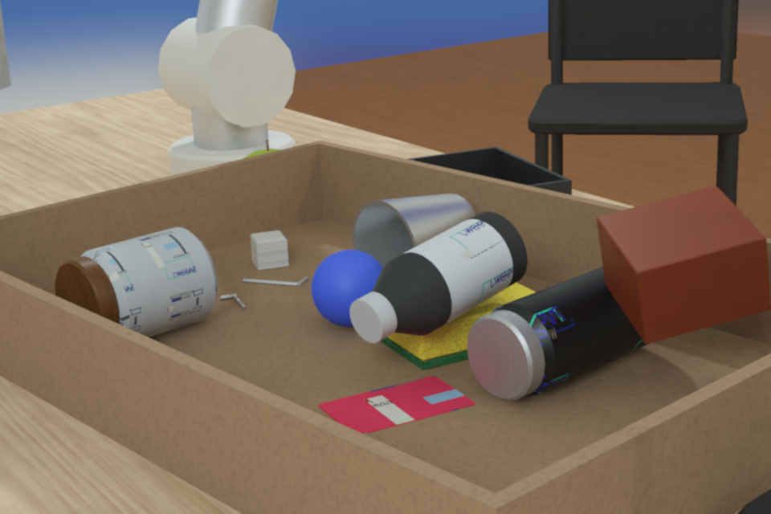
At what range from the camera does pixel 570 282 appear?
34.08 inches

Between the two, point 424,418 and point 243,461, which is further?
point 424,418

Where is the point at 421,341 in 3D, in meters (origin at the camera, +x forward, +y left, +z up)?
(0.884, -0.024, -0.057)

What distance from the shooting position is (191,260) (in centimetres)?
95.6

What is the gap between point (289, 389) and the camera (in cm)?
86.9

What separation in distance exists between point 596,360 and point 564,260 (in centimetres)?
19.3

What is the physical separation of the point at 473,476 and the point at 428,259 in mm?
166

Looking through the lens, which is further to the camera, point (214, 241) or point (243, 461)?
point (214, 241)

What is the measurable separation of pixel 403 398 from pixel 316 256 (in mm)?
314

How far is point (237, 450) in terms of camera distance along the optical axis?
27.84 inches

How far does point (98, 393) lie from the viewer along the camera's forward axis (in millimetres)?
814

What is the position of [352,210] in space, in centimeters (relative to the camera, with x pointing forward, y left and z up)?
(121.4, 3.0, 4.2)

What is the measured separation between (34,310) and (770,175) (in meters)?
3.424

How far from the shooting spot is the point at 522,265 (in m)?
0.896

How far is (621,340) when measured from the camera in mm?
859

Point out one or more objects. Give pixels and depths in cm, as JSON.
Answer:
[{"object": "box", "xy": [684, 263], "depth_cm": 77.8}, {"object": "jar", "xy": [549, 337], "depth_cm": 81.5}]

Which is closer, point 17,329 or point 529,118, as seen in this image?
point 17,329

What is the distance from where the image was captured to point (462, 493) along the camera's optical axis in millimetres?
575
